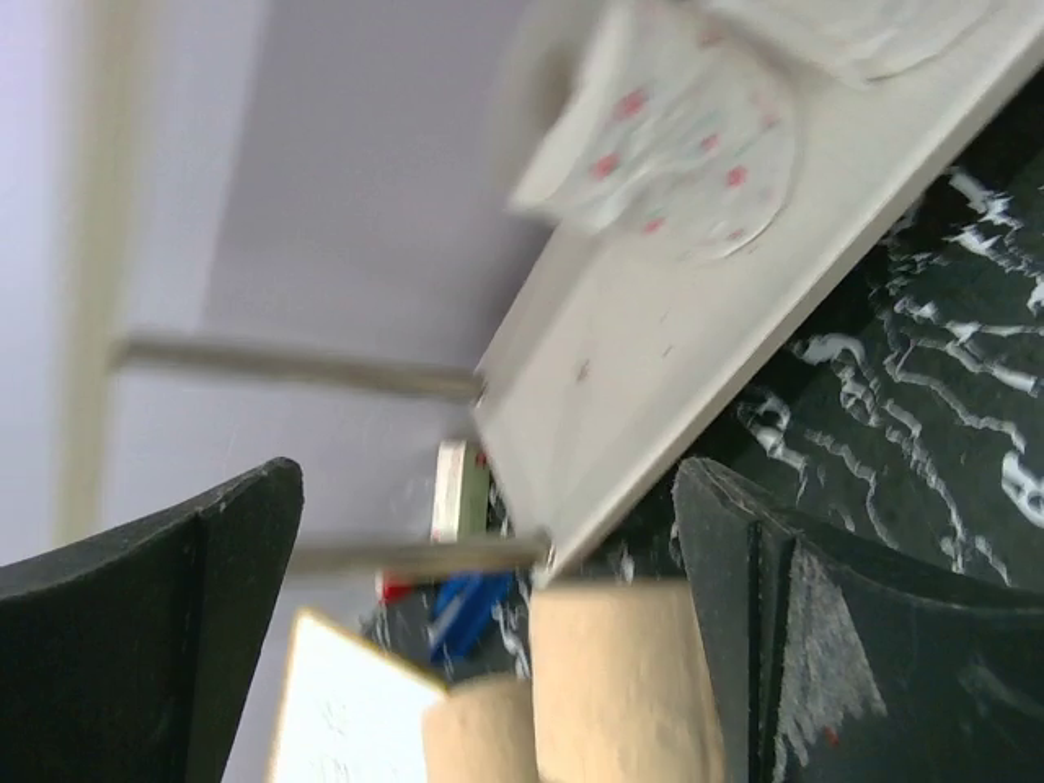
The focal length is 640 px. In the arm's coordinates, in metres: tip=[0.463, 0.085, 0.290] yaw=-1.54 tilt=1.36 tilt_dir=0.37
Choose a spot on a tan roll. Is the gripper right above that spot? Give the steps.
Tan roll: at (625, 713)
Spot straight below the gripper: (990, 522)
Offset right in the picture ≈ -0.160 m
Offset up in the picture ≈ -0.092 m
Picture right, in the arm's axes = (cos(yaw), sin(yaw)) = (cos(-1.54), sin(-1.54)) = (0.031, -1.000)
Picture up, in the arm's axes = (-sin(yaw), cos(yaw)) = (1.000, 0.031)
Move = offset right · picture right + offset up · picture up = -0.160 · (0.031, -1.000) + (-0.092) · (1.000, 0.031) = (-0.097, 0.157) m
Target = tip + move = (0.463, 0.085) + (-0.097, 0.157) = (0.366, 0.242) m
Length of the move = √((-0.097)² + 0.157²) = 0.185 m
Lined up (within 0.02 m)? 0.185 ≥ 0.02, so no
